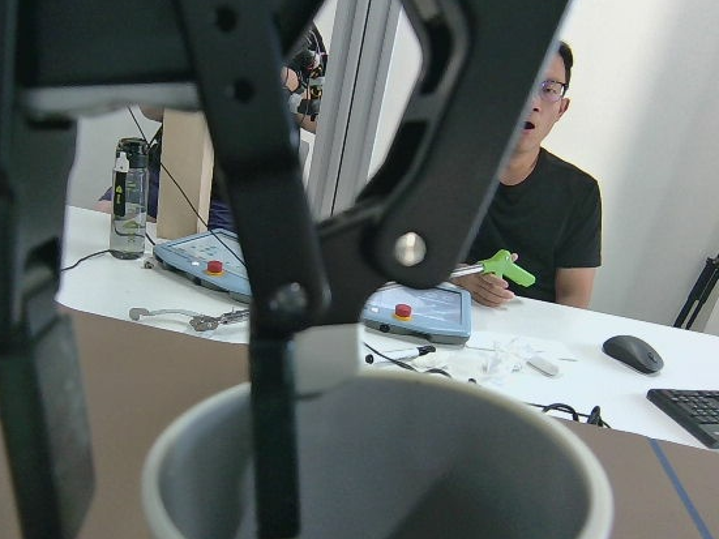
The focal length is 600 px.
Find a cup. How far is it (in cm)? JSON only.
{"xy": [439, 484], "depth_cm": 14.7}
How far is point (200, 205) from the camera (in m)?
1.335
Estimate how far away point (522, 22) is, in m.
0.088
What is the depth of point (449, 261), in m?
0.100
